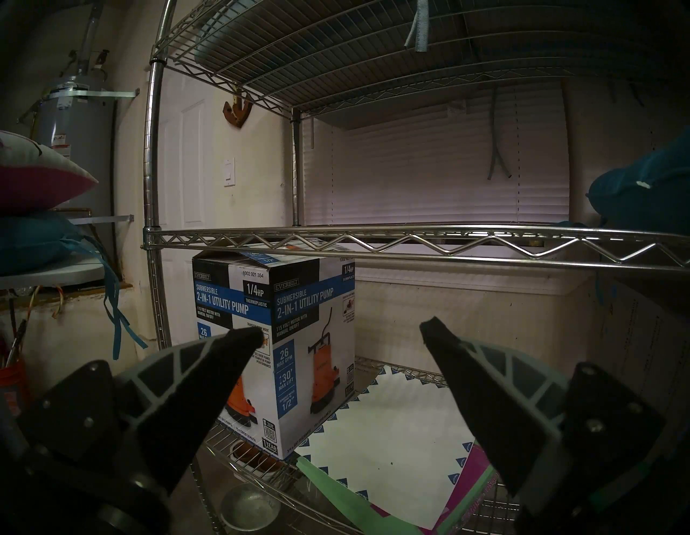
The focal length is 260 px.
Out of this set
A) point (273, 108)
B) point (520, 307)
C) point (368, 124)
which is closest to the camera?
point (520, 307)

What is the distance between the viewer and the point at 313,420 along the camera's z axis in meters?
0.447

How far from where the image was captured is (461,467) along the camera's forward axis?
1.076 feet

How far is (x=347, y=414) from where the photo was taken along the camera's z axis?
45.4cm

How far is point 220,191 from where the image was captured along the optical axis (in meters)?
1.093

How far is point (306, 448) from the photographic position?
37.9 cm

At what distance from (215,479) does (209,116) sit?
5.129 feet

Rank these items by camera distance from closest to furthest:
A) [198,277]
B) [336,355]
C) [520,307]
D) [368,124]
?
[198,277], [336,355], [520,307], [368,124]

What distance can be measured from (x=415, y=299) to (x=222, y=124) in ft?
3.401

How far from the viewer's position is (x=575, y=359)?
1.806 ft

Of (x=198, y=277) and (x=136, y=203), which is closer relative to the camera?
(x=198, y=277)

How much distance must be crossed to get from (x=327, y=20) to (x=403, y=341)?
791 millimetres

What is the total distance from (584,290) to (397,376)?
48.7 cm

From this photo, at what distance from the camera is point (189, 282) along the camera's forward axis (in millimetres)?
1347

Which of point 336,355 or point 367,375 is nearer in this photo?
point 336,355

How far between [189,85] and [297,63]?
3.616 ft

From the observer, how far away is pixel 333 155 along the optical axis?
926 millimetres

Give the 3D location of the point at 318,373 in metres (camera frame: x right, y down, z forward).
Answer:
(-0.041, 0.195, 0.449)

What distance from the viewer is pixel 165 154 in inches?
53.32

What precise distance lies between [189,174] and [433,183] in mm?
1170

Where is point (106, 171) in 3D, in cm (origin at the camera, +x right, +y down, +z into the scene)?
(-166.3, -63.6, 157.7)

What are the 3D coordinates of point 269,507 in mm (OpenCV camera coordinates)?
(-208, 718, 640)

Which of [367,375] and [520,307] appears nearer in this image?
[520,307]
